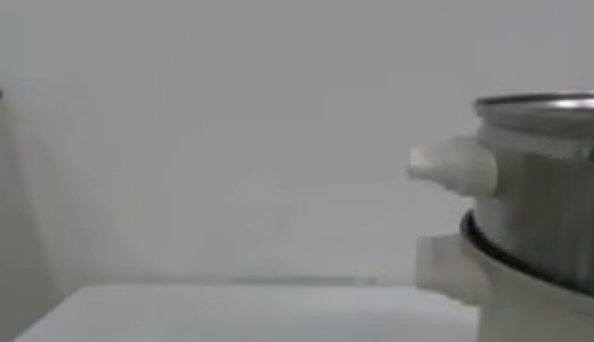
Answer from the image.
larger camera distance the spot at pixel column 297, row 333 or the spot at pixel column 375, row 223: spot at pixel column 375, row 223
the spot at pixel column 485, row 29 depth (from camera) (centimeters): 63.9
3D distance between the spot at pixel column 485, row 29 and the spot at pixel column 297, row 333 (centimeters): 35.7
